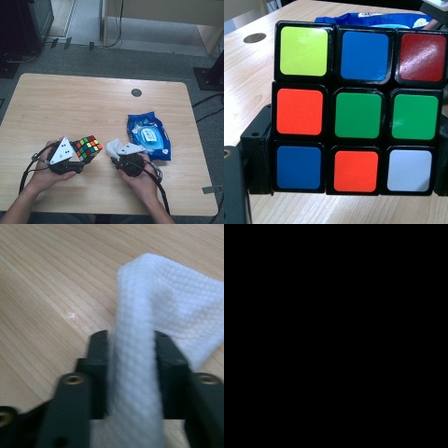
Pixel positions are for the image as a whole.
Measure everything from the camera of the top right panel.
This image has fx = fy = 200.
From the image, the width of the cube at pixel (x=356, y=115) is estimated at 1.7 cm.
